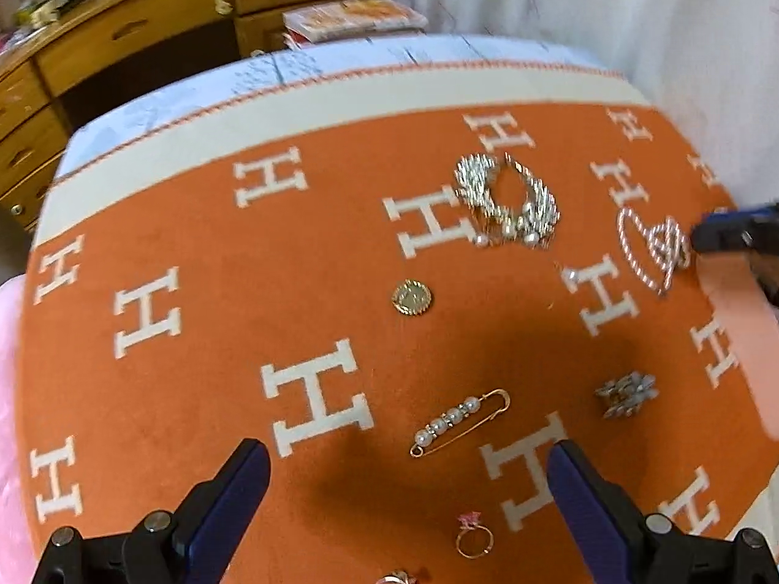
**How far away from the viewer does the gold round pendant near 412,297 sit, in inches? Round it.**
7 in

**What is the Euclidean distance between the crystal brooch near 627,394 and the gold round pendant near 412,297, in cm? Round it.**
13 cm

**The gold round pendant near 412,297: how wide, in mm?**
20 mm

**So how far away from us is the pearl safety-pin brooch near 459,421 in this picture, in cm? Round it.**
17 cm

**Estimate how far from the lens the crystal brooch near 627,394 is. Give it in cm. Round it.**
17 cm

